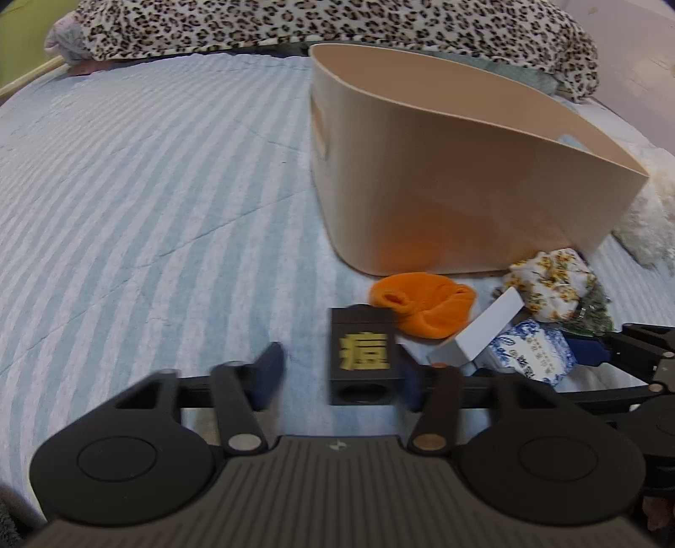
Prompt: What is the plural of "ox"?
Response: The plural of "ox" is "oxen".

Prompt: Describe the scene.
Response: A black gripper points at a small dark box with a yellow character on it, lying on striped bedding. Behind it are a large beige bin, a bunched orange fabric item and a few small objects. Spotted animal-print fabric lies at the back.

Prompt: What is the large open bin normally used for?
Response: Storing or carrying things

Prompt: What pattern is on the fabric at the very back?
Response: Leopard print

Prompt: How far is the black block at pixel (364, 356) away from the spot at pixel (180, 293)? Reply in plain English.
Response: The black block at pixel (364, 356) and the spot at pixel (180, 293) are 4.4 inches apart.

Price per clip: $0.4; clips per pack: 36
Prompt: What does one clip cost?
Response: $0.4

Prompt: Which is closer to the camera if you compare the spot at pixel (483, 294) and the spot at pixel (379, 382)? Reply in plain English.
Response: Of the spot at pixel (483, 294) and the spot at pixel (379, 382), the shallower in depth is the spot at pixel (379, 382).

